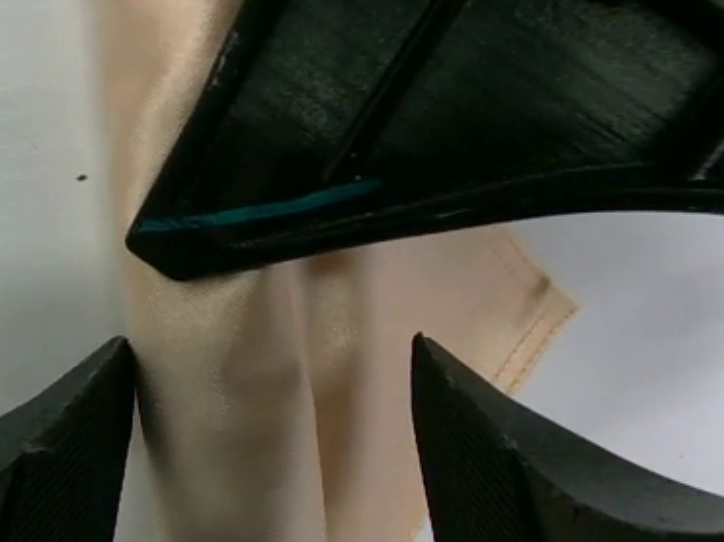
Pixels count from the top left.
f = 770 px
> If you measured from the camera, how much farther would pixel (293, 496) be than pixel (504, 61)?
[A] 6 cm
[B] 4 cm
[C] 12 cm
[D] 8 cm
[A] 6 cm
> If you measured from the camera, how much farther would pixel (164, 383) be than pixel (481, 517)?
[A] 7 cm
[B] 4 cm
[B] 4 cm
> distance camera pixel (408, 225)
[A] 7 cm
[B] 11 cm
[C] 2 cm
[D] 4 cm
[B] 11 cm
